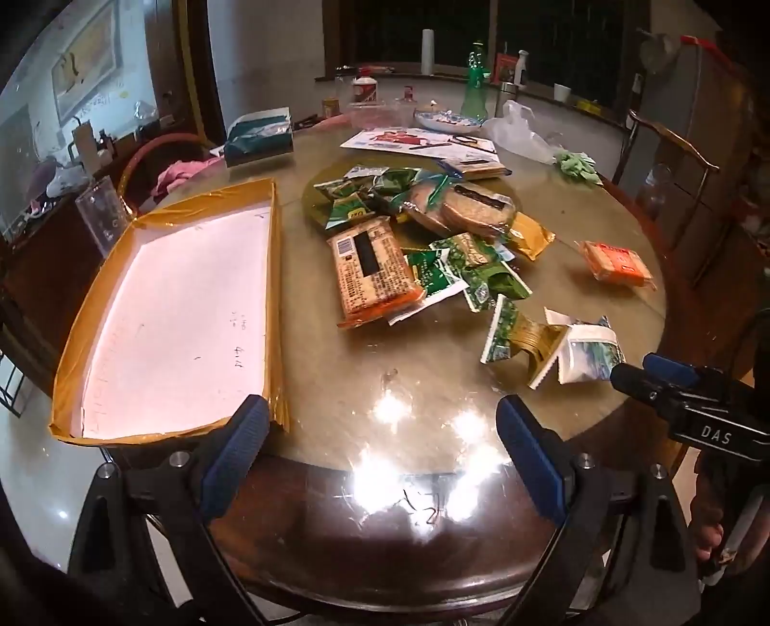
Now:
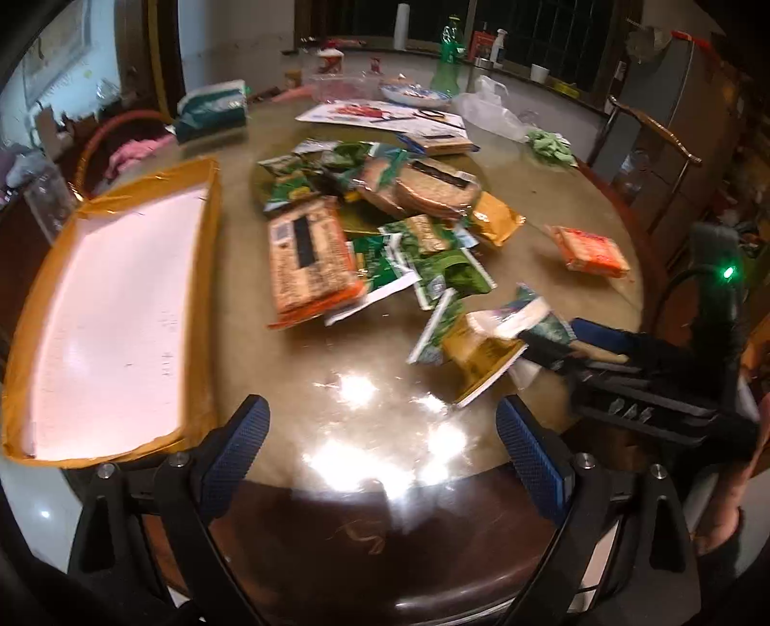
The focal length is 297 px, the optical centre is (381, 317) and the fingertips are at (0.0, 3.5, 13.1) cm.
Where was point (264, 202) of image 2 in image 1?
[321, 221]
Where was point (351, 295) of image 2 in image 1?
[411, 299]
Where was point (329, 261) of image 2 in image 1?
[391, 270]
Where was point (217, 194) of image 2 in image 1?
[278, 212]
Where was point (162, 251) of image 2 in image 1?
[224, 260]
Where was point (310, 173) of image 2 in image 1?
[363, 196]
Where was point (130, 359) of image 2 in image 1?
[198, 353]
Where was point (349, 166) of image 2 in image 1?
[398, 190]
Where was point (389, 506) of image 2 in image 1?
[441, 487]
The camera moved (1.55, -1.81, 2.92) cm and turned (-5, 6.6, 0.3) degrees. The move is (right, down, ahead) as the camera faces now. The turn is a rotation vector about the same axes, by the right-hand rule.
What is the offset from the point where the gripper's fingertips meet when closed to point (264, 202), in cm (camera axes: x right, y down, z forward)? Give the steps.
Match in image 1: (321, 221)
Lens distortion: too large to triangulate
Estimated depth: about 29.0 cm
Right of the camera: about -12.9 cm
Down from the camera: about -12.7 cm
From the fingertips = (right, down, depth) - fingertips = (-12.9, -12.7, 29.0) - (0.0, 3.5, 13.1) = (-12.9, -16.2, 15.9) cm
Between the fingers? no
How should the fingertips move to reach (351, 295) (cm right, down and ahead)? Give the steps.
Match in image 1: (411, 299)
Lens distortion: small
Without the rotation = (411, 299) rotated by (5, -6.6, -0.3) degrees = (377, 273)
Disparity in x = 377 - 351 = 26 px
Pixels from centre = 377 - 381 = -4 px
Depth = (focal length * move right - pixels from centre * move ahead) / disparity = (297 * 1.55 - (-4) * 2.92) / 26 = (460.35 - (-11.68)) / 26 = 472.03 / 26 = 18.2 cm
Right of the camera = (x - centre x) * depth / focal length = (351 - 381) * 18.2 / 297 = -1.8 cm
Down from the camera = (y - centre y) * depth / focal length = (295 - 317) * 18.2 / 297 = -1.3 cm
From the fingertips = (right, down, depth) - fingertips = (-1.8, -1.3, 18.2) - (0.0, 3.5, 13.1) = (-1.8, -4.8, 5.1) cm
Between the fingers? no
